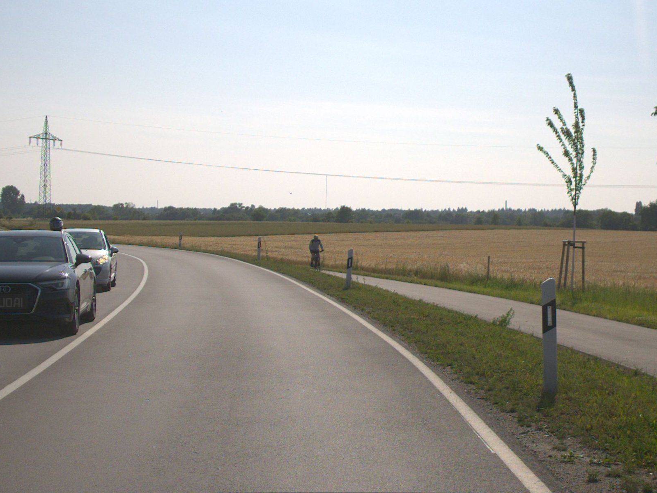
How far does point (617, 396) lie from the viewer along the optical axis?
41.4 ft

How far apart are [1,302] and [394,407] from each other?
8.60 meters

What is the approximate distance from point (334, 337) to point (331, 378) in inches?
199

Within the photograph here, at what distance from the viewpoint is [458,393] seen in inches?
501

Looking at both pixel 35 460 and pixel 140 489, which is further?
pixel 35 460

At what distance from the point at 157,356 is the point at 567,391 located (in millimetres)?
5224

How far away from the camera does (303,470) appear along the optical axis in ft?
28.7

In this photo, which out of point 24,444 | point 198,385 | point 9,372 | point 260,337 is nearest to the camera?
point 24,444

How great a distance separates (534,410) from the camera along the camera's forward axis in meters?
11.5

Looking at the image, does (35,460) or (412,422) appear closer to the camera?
(35,460)

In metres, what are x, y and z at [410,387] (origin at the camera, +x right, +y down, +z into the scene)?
(0.77, 1.31, 13.20)

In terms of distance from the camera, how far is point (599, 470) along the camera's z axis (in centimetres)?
891

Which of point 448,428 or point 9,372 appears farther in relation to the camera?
point 9,372

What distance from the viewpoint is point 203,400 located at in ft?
39.6

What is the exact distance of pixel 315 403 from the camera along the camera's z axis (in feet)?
39.3

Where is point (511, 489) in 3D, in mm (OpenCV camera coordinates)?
(1056, 1395, 8150)

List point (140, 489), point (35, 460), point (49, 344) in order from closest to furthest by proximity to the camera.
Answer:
1. point (140, 489)
2. point (35, 460)
3. point (49, 344)

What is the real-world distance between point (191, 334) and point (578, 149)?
23.2 m

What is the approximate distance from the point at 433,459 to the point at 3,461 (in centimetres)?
277

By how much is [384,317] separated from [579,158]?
61.4ft

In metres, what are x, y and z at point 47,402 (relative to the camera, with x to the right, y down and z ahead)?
(-2.39, 1.31, 11.93)

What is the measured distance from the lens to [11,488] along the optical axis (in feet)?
26.6

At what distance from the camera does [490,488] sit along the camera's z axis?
8.23 metres
